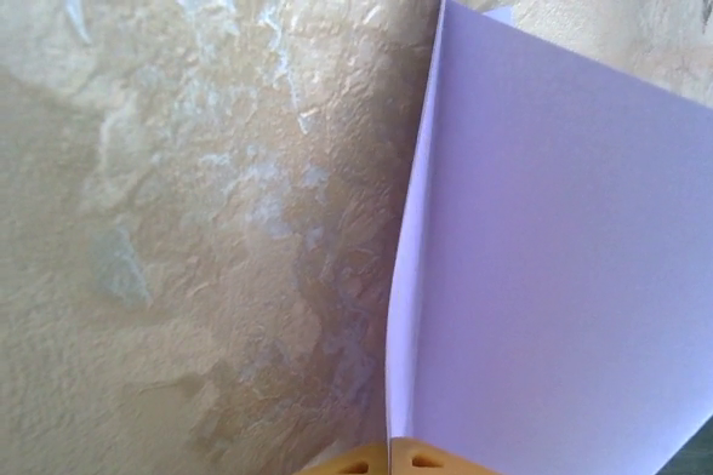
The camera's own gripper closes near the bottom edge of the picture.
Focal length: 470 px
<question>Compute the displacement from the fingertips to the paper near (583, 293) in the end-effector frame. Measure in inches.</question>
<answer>The fingertips will meet the paper near (583, 293) after a gripper-frame move of 1.6 inches right, 1.0 inches up and 0.8 inches forward.</answer>
